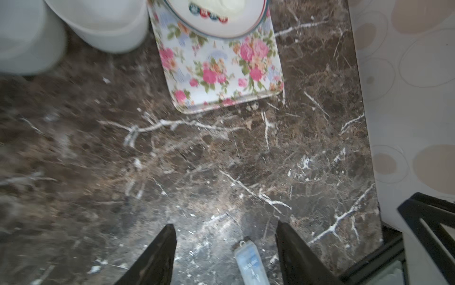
<question>What horizontal-and-vertical displacement aligns the gripper with the case near 251,264 (inches)?</question>
<answer>1.8 inches right and 8.6 inches down.</answer>
<question>How far forward along the tool axis does the case near 251,264 sit relative to the gripper's fingertips (inches)?</question>
<answer>About 3.9 inches.</answer>
